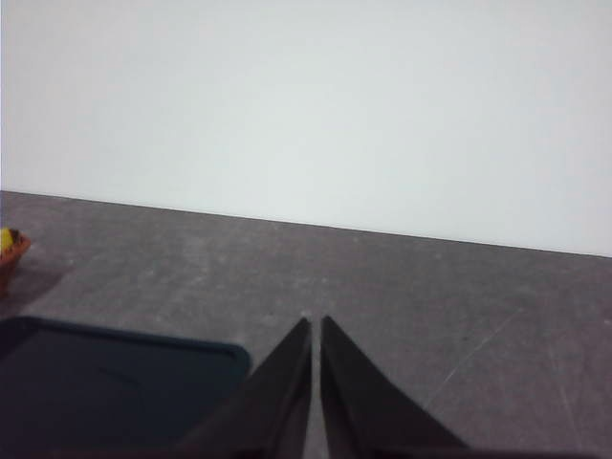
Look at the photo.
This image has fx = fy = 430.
Is the dark tray located at (106, 383) less than 250 millimeters from the camera? Reply YES or NO.
Answer:
NO
Is the point at (376, 409) less than 30 millimeters from the camera? Reply YES or NO.
Answer:
NO
Is the point at (286, 137) less than 300 millimeters from the camera? Reply YES or NO.
Answer:
NO
Is the point at (439, 256) less than 1000 millimeters from the camera? Reply YES or NO.
Answer:
YES
Is the point at (292, 325) less than 900 millimeters from the camera? Reply YES or NO.
Answer:
YES
Is the point at (199, 276) less than 1300 millimeters from the camera? Reply YES or NO.
Answer:
YES
Out of the point at (131, 367) and the point at (496, 187), which is closer in?
Answer:
the point at (131, 367)
